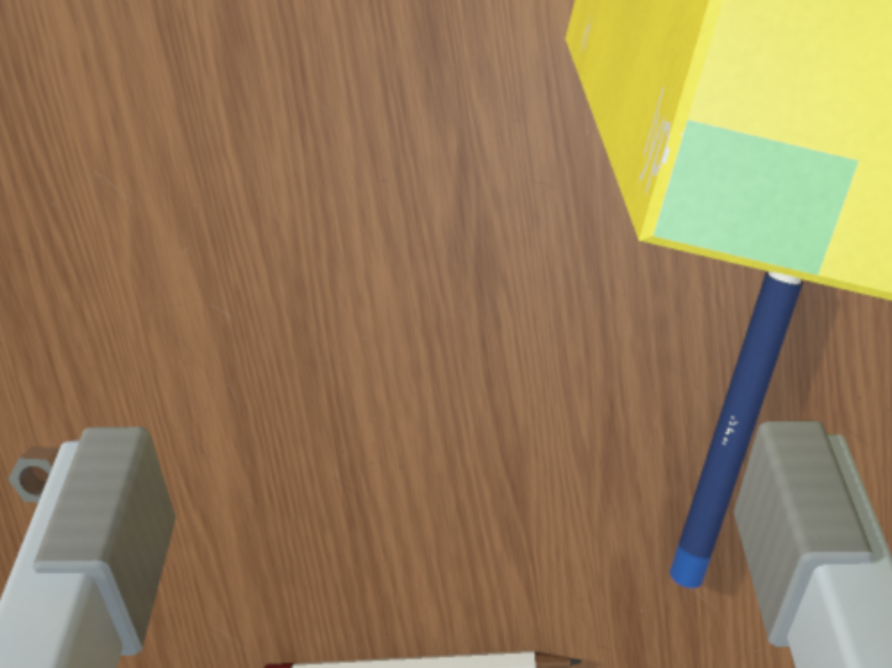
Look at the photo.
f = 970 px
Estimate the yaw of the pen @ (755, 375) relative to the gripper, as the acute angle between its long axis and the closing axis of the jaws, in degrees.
78
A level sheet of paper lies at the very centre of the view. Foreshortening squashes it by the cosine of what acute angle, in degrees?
22
